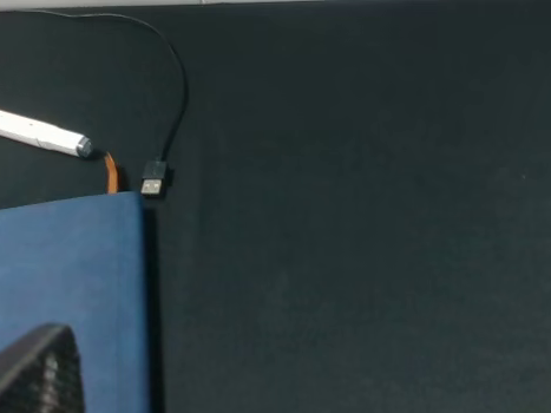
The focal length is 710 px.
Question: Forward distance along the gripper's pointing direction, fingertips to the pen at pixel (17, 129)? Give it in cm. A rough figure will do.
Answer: 38

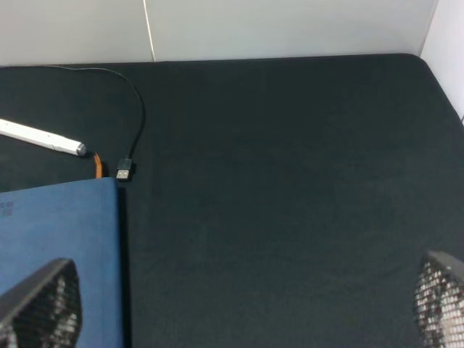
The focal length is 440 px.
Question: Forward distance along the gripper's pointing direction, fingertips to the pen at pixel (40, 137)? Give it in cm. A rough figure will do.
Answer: 38

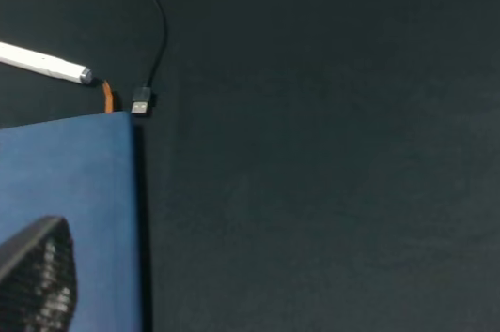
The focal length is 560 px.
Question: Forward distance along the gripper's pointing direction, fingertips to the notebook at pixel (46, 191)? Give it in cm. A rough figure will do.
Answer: 24

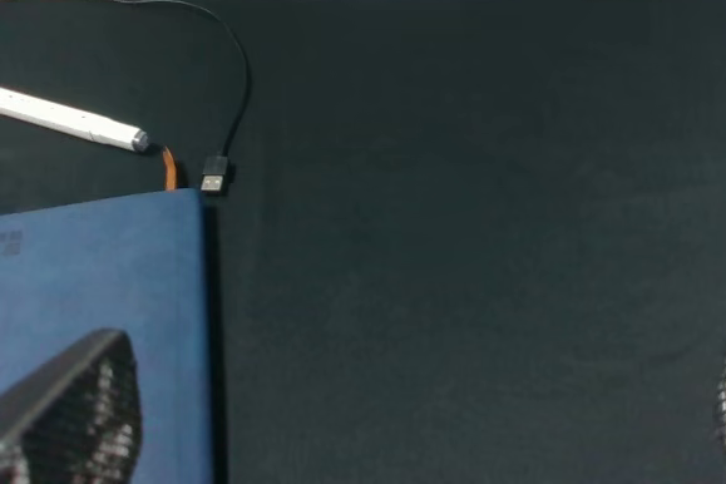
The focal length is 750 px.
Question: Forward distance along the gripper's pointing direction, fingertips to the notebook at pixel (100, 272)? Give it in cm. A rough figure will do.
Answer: 25

